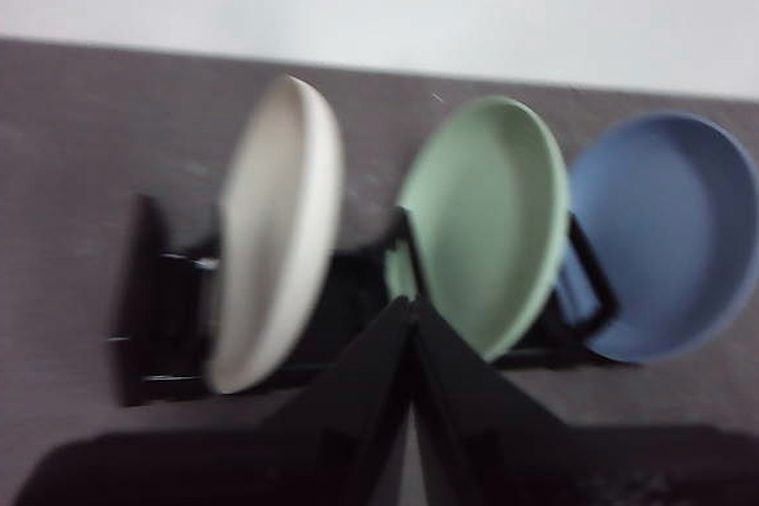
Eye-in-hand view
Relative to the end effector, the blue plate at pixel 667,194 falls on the right.
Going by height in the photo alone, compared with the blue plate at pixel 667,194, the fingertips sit lower.
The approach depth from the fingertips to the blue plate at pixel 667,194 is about 0.338m.
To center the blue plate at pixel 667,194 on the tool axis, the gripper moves 0.209m to the right and 0.096m down.
